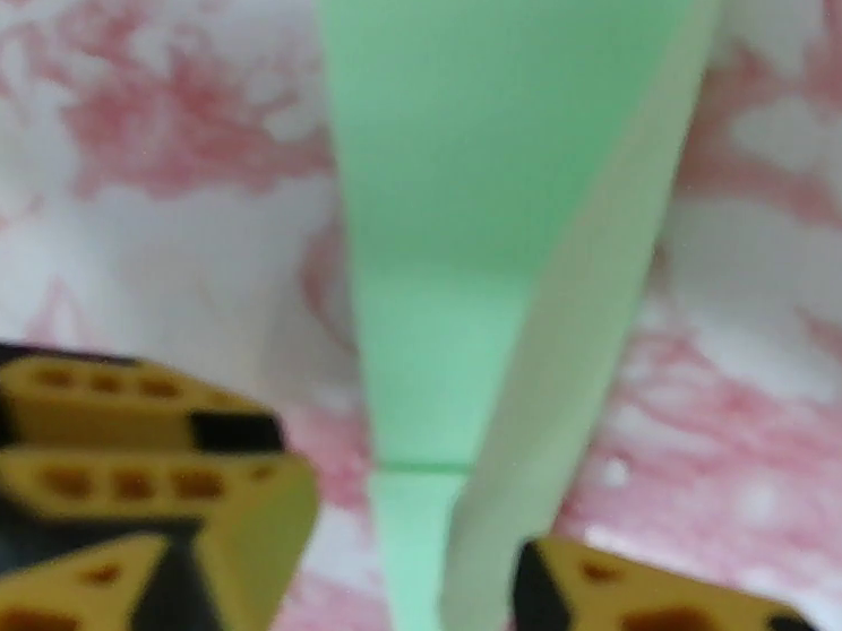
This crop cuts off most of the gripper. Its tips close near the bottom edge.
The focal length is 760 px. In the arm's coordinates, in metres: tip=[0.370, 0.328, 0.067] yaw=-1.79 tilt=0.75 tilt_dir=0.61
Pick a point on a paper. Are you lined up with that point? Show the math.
Paper: at (513, 85)
Where the gripper would land, going straight down: (532, 473)
Gap right in the image ~ -0.006 m
Gap up in the image ~ 0.073 m
Image right, in the arm's axes = (cos(yaw), sin(yaw)) = (cos(-1.79), sin(-1.79)) = (-0.217, -0.976)
Image up, in the arm's axes = (-sin(yaw), cos(yaw)) = (0.976, -0.217)
Move = gap right * image right + gap up * image up = -0.006 * (-0.217, -0.976) + 0.073 * (0.976, -0.217) = (0.073, -0.010) m
Target = tip + move = (0.370, 0.328) + (0.073, -0.010) = (0.443, 0.318) m
Distance to move = sqrt(0.073**2 + (-0.010)**2) = 0.074 m
Lined up (within 0.02 m)? 0.074 >= 0.02, so no
